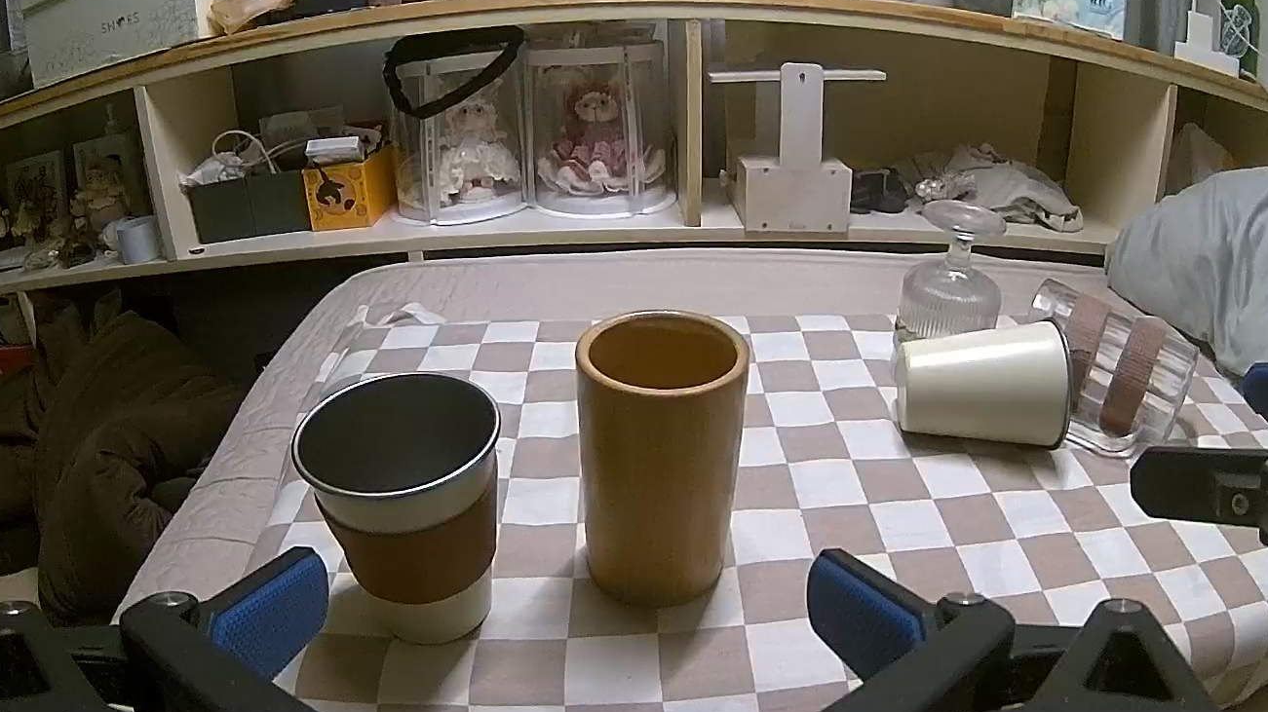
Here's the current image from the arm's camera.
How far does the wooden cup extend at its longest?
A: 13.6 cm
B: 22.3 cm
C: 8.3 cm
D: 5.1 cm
A
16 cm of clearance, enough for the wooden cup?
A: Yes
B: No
A
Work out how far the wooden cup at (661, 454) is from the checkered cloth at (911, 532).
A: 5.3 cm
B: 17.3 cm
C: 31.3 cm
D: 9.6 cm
B
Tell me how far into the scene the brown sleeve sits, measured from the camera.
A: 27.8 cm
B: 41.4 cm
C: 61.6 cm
A
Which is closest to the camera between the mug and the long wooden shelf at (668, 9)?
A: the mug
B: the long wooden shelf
A
